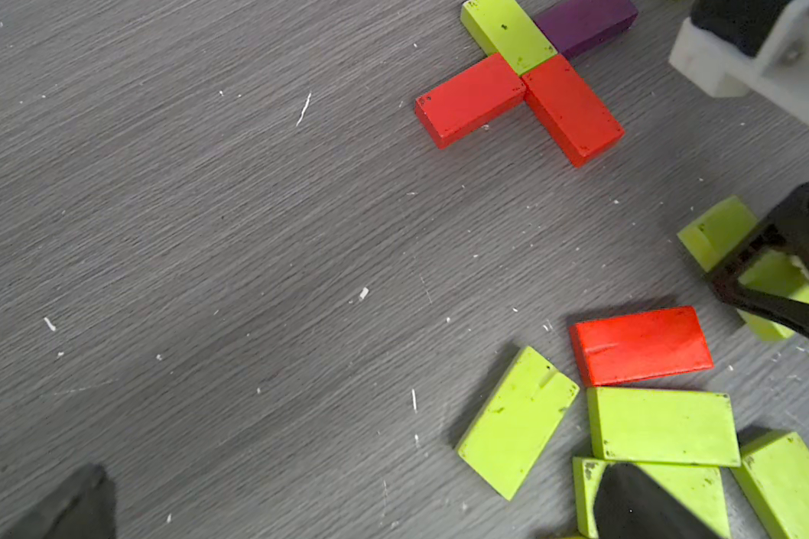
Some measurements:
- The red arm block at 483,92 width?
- 32 millimeters
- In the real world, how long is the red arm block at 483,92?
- 62 millimeters
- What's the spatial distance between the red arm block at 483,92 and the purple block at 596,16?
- 86 millimeters
